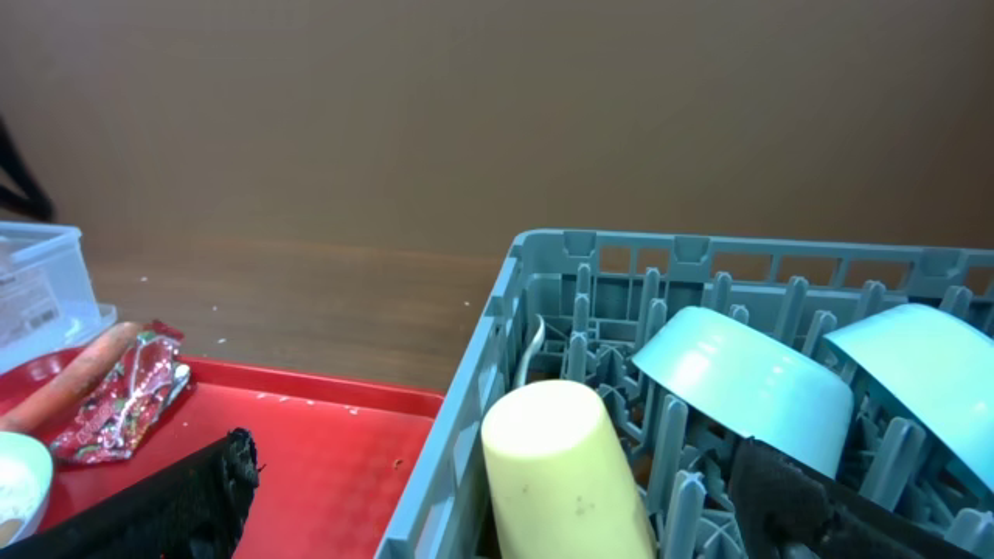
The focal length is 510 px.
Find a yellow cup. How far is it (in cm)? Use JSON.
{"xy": [564, 494], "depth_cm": 20.5}
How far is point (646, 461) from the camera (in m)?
0.324
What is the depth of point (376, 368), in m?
0.445
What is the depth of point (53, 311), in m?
0.465
